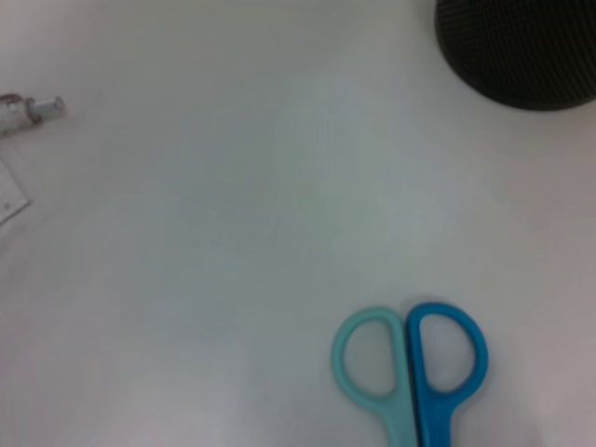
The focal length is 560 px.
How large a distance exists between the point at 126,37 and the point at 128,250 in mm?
91

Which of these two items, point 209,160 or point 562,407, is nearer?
point 562,407

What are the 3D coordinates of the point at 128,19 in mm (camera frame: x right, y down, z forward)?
(-74, -86, 238)

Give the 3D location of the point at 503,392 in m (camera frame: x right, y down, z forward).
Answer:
(0.067, 0.056, 0.191)

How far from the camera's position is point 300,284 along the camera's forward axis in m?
0.206

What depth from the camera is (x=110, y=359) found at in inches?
8.14

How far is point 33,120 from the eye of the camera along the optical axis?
22.7cm

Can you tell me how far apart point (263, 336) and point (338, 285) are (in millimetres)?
33

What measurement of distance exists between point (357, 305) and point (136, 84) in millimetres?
126

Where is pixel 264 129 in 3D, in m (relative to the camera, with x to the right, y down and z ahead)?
(-0.016, -0.037, 0.221)

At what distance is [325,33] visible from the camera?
0.748 feet

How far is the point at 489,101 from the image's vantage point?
21.5cm

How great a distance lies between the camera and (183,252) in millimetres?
213

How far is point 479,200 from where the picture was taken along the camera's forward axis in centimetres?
20.7

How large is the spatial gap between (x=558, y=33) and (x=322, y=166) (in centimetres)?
9.0

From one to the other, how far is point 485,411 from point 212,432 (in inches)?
3.67

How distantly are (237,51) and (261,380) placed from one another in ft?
0.425

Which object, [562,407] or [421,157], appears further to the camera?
[421,157]

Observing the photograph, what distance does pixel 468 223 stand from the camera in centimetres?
20.5

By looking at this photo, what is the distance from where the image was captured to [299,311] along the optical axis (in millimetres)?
204
